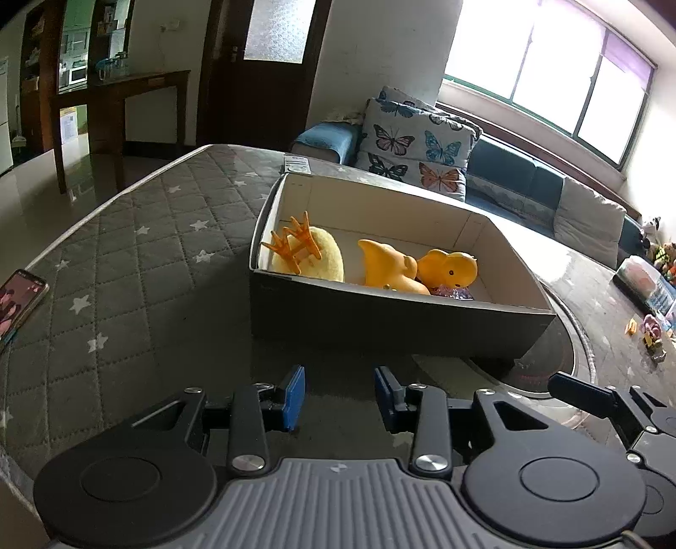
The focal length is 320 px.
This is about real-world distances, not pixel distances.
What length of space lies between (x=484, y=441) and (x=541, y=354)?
31.1 cm

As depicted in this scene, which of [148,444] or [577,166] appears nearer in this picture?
[148,444]

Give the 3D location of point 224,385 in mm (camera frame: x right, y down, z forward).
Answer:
(-84, 65, 210)

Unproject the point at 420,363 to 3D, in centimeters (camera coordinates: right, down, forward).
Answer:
(7.0, 5.9, 26.4)

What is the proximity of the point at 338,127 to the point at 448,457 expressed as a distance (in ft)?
5.129

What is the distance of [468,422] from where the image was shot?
8.9 centimetres

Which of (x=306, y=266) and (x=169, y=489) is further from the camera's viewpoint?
(x=306, y=266)

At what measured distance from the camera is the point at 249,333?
0.250m

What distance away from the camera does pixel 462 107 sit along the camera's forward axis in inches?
73.11

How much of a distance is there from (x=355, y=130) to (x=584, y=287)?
4.359ft

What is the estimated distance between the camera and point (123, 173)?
147.8 cm

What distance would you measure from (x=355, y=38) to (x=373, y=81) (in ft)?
1.173

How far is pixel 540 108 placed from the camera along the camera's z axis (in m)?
1.841

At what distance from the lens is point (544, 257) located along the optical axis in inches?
19.96

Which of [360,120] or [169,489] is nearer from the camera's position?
[169,489]

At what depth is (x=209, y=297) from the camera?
0.270 metres

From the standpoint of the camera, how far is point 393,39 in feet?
5.186

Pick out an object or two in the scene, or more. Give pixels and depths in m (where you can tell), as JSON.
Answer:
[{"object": "yellow plush", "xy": [314, 253], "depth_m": 0.213}, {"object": "phone", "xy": [18, 302]}, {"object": "dark box", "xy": [380, 320], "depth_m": 0.230}, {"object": "orange toy", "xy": [387, 263], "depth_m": 0.284}]
